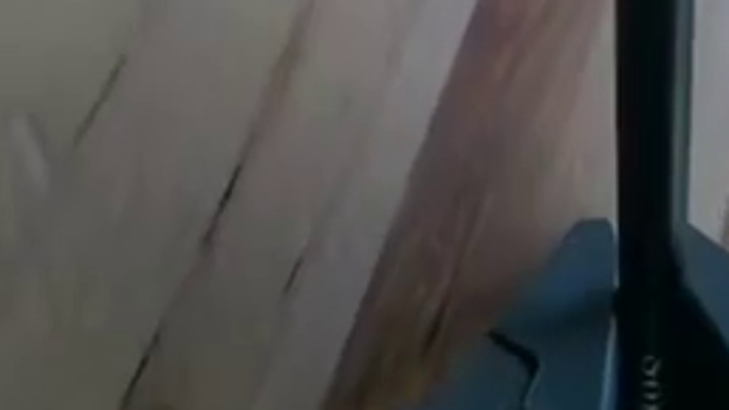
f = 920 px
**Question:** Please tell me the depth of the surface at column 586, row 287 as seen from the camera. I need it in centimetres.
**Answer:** 8.5

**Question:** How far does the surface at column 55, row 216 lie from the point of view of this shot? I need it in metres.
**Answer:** 0.085

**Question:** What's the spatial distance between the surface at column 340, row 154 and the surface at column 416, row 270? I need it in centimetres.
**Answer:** 1.4

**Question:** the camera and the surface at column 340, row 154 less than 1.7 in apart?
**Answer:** nope

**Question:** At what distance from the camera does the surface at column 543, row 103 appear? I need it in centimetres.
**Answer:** 10.2

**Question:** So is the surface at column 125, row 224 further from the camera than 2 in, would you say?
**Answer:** yep

